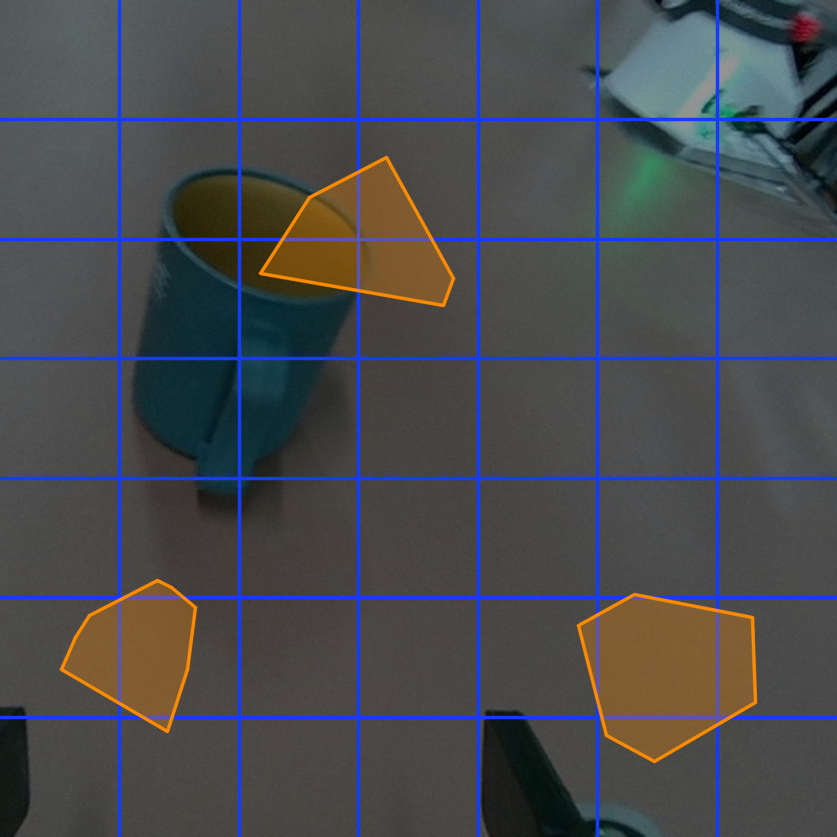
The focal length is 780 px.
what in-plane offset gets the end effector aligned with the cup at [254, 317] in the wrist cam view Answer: Move the gripper 0.8 centimetres left and 9.3 centimetres up.
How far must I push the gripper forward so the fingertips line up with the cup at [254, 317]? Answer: Estimated 11.1 centimetres.
